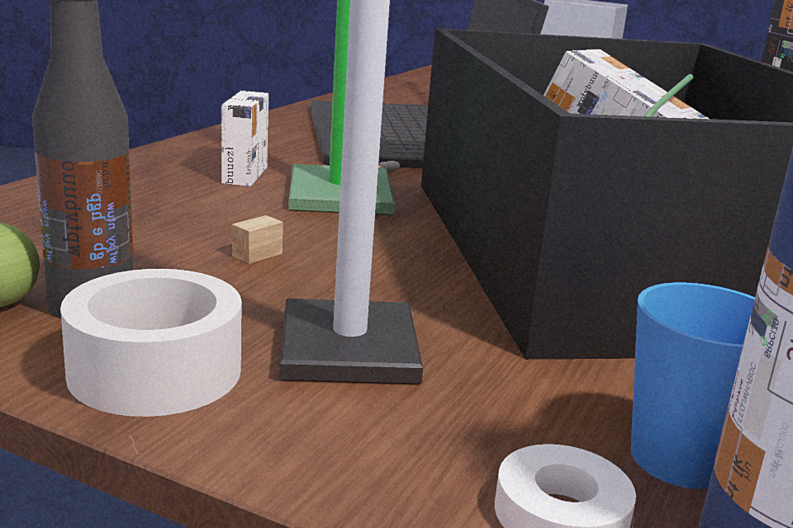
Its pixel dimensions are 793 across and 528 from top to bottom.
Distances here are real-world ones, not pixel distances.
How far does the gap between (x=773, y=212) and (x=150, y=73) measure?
3.930m

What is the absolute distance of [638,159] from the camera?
0.565 meters

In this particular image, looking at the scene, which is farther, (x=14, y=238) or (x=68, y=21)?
(x=14, y=238)

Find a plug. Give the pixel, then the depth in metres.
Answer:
(389, 166), 1.007 metres

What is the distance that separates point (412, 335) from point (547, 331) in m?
0.092

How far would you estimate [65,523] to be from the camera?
183.0 centimetres

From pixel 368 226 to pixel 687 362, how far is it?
0.703 feet

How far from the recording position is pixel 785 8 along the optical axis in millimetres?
1028

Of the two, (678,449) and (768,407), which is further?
(678,449)

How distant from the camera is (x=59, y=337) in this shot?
0.588m

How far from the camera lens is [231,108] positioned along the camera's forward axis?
0.896 metres

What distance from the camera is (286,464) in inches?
18.69

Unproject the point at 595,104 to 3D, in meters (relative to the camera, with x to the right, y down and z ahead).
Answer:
(0.183, -0.148, 0.816)

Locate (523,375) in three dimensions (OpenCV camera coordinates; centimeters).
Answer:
(8.4, 7.4, 58.7)

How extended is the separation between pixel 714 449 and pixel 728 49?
12.468 ft

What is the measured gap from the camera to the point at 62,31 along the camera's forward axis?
552mm

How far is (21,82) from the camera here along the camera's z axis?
13.887ft

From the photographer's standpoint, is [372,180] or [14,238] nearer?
[372,180]
